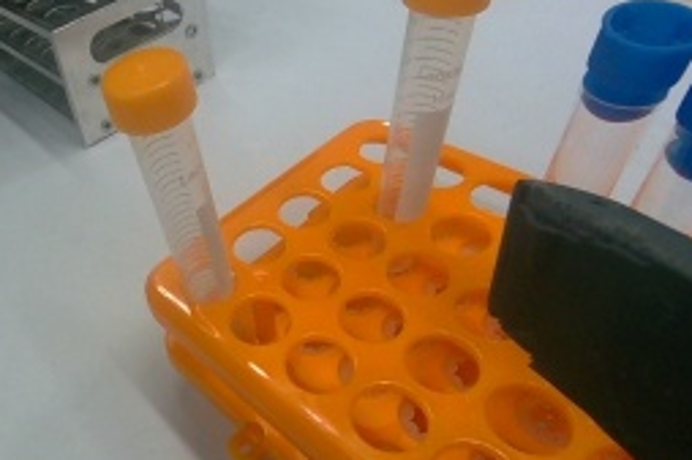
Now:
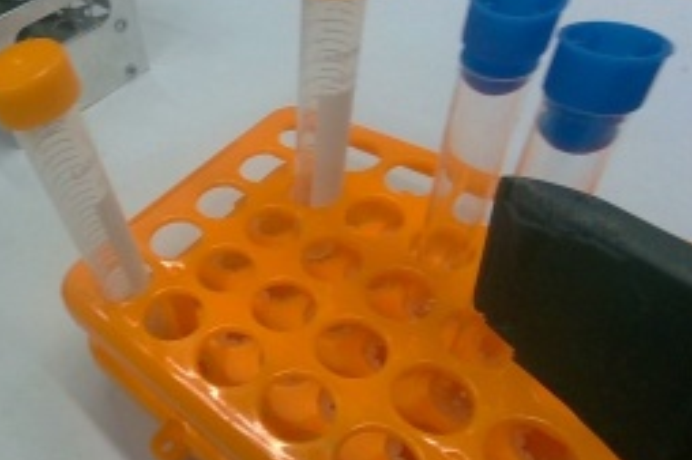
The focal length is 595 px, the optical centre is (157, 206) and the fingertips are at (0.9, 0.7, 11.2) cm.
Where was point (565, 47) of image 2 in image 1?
out of view
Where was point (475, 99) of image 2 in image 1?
[593, 124]
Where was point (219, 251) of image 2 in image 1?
[302, 260]
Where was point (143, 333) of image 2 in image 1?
[229, 336]
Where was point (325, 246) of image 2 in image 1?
[405, 260]
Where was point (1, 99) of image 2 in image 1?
[122, 105]
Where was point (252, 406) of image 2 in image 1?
[341, 415]
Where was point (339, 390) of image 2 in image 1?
[431, 405]
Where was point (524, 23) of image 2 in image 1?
[661, 52]
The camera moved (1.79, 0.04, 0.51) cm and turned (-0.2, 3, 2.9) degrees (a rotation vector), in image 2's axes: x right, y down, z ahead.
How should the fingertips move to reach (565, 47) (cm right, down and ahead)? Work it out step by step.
Same point in image 1: out of view, so can't triangulate
Depth by eye ≈ 10.0 cm
Right of the camera = (x − centre x) × depth / focal length = (565 − 157) × 10.0 / 595 = 6.9 cm
Down from the camera = (y − centre y) × depth / focal length = (47 − 206) × 10.0 / 595 = -2.7 cm
From the fingertips = (right, down, depth) − fingertips = (6.9, -2.7, 10.0) − (0.9, 0.7, 11.2) = (6.0, -3.4, -1.2) cm
Would closing now pinch that exact spot? no
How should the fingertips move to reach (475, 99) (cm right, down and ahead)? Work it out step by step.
Same point in image 1: (593, 124)
Lens distortion: small
Without the rotation = (593, 124) rotated by (0.2, -3, -2.9) degrees = (543, 104)
Shift in x = 543 − 475 = 68 px
Pixels from centre = 543 − 157 = 386 px
Depth = (focal length × move right − pixels from centre × move ahead) / shift = (595 × 1.79 − 386 × 0.51) / 68 = (1065.05 − 196.86) / 68 = 868.19 / 68 = 12.8 cm
Right of the camera = (x − centre x) × depth / focal length = (475 − 157) × 12.8 / 595 = 6.8 cm
Down from the camera = (y − centre y) × depth / focal length = (99 − 206) × 12.8 / 595 = -2.3 cm
From the fingertips = (right, down, depth) − fingertips = (6.8, -2.3, 12.8) − (0.9, 0.7, 11.2) = (5.9, -3.0, 1.6) cm
Would closing now pinch that exact spot? no
